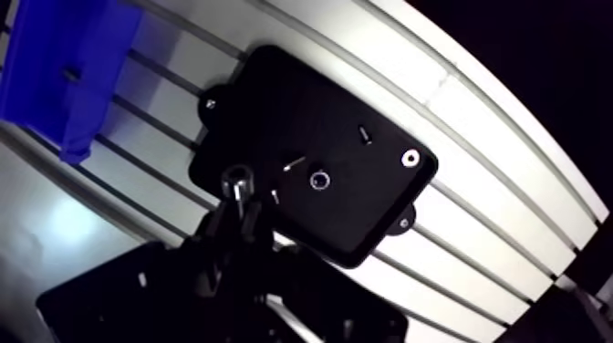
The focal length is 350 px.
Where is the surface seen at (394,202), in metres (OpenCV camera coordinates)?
(0.092, 0.021, 0.344)

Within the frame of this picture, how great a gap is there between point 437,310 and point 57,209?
498 millimetres

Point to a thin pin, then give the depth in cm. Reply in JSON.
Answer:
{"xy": [295, 162], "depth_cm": 32.5}

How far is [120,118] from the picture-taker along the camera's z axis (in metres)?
0.32

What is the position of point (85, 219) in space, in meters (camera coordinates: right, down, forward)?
(-0.259, 0.046, 0.357)

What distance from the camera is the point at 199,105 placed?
1.004 feet

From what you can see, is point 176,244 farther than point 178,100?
Yes

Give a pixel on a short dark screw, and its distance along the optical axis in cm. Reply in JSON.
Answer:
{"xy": [365, 135], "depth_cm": 31.2}

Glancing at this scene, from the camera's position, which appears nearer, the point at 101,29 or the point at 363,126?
the point at 101,29

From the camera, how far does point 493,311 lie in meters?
0.41

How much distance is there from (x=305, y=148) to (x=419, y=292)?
227 mm

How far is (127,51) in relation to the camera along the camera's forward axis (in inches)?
11.42

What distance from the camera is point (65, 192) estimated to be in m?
0.34

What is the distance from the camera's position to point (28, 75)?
0.26 m

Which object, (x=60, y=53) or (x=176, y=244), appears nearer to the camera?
(x=60, y=53)

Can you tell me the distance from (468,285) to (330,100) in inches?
11.27

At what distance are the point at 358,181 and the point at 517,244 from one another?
233 millimetres

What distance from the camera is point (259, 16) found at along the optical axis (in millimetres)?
284

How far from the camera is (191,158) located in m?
0.34
